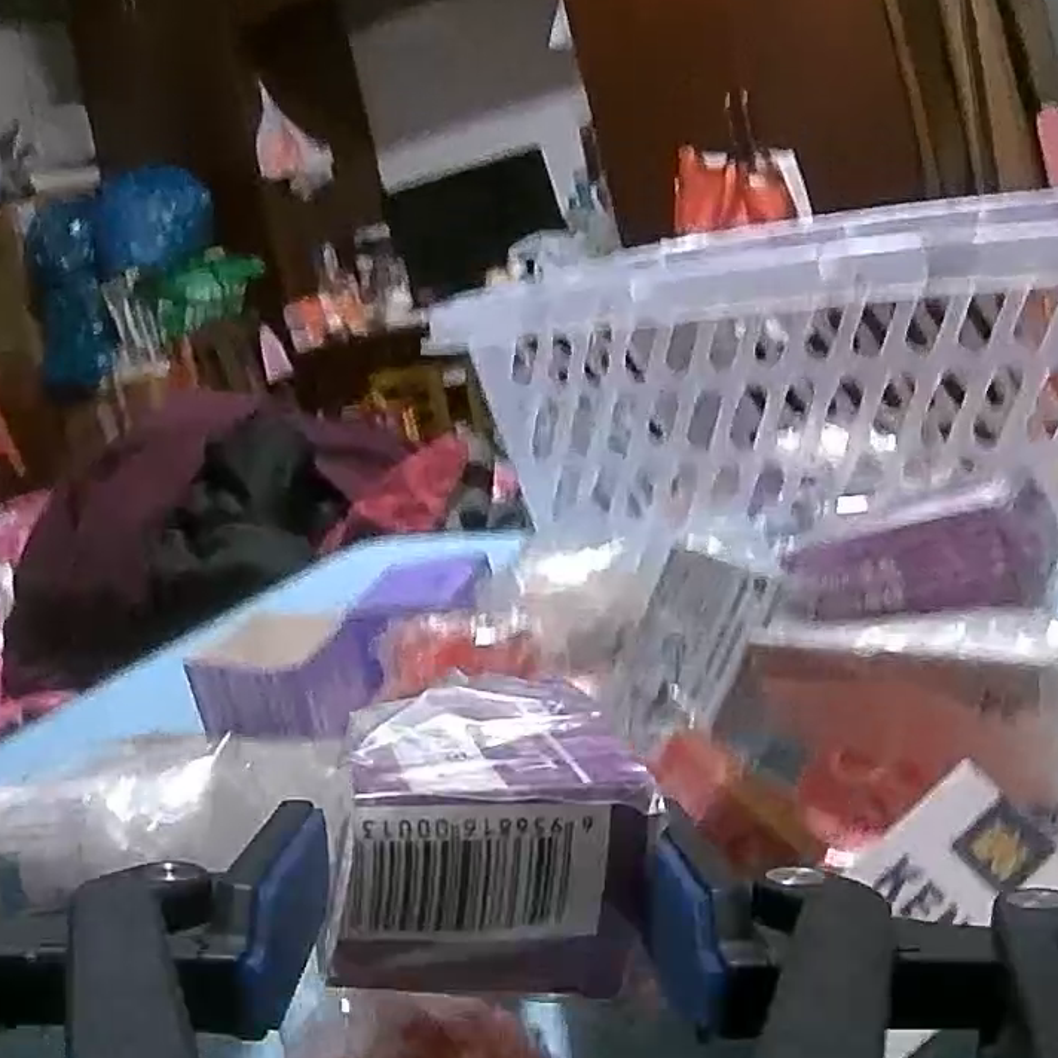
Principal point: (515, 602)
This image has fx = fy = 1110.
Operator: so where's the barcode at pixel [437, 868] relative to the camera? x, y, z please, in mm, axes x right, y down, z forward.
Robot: (-5, 35, 123)
